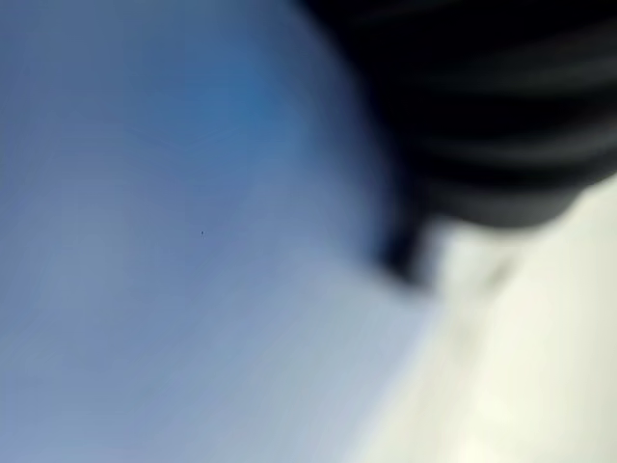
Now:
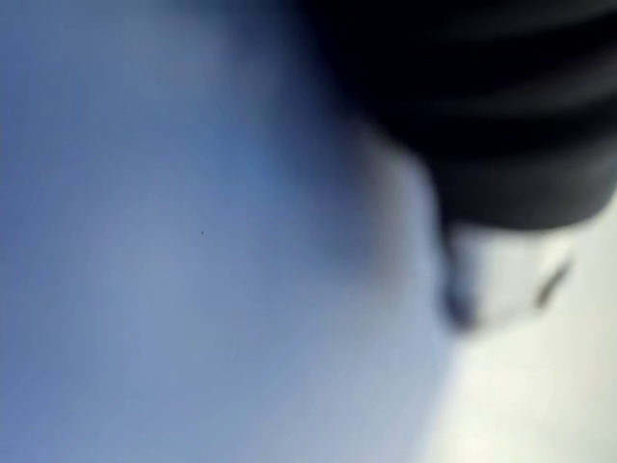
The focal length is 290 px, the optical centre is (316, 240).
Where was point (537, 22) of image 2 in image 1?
on the gripper
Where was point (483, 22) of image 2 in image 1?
on the gripper
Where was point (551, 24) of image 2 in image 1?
on the gripper
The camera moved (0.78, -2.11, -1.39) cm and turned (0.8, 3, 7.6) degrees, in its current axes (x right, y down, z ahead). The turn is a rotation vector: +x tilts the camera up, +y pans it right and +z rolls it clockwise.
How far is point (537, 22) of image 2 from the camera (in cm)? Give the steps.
In image 1: it moves with the camera, so can't triangulate
Estimated depth ≈ 5.4 cm
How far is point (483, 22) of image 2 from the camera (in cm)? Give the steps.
In image 1: it moves with the camera, so can't triangulate
Estimated depth ≈ 5.5 cm
